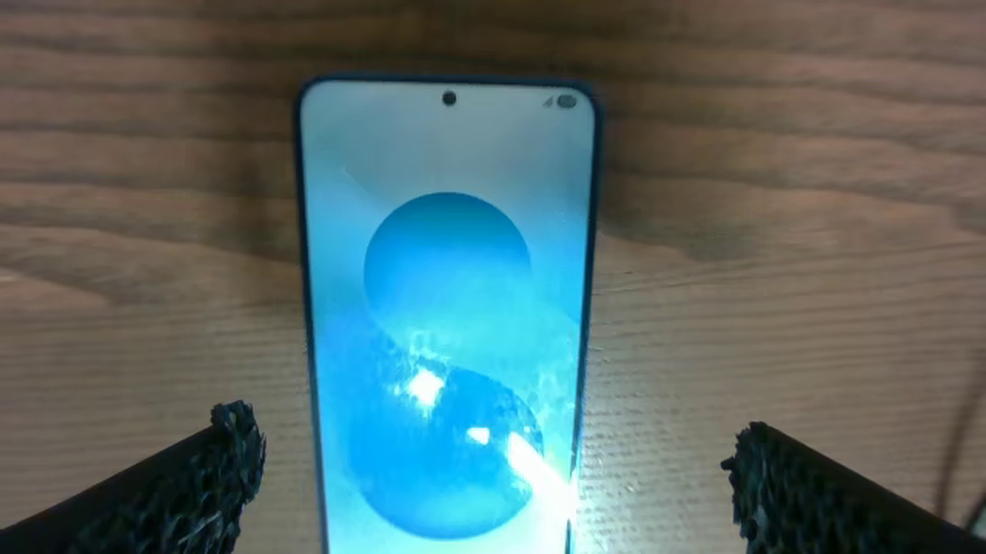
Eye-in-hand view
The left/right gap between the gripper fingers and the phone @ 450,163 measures 1cm left.
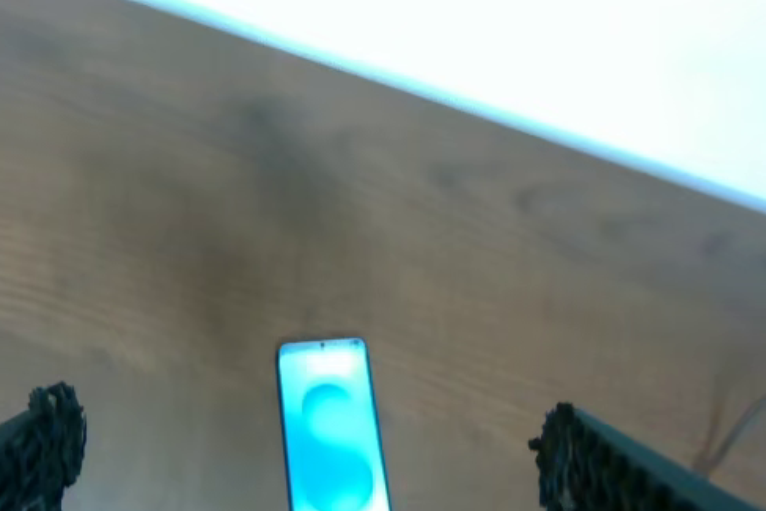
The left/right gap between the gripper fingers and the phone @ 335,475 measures 2cm right.
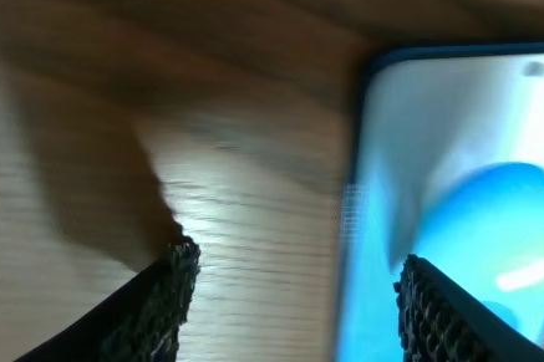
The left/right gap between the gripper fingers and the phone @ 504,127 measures 5cm right.
